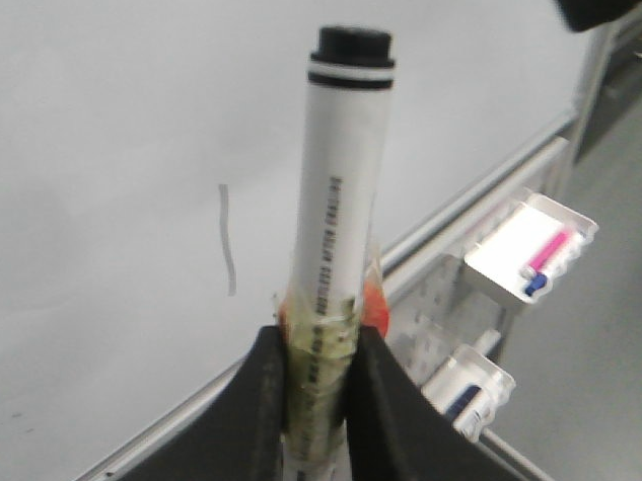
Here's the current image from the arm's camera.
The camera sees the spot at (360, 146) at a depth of 79 millimetres.
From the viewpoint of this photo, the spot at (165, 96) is 196 millimetres away.
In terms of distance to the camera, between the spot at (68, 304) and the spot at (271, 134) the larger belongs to the spot at (271, 134).
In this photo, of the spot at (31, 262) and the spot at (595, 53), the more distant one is the spot at (595, 53).
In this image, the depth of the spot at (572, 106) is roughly 602 millimetres.
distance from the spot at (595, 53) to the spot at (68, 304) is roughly 593 millimetres
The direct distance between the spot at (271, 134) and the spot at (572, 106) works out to 494 millimetres.
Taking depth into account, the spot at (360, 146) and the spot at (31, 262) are 159 millimetres apart.
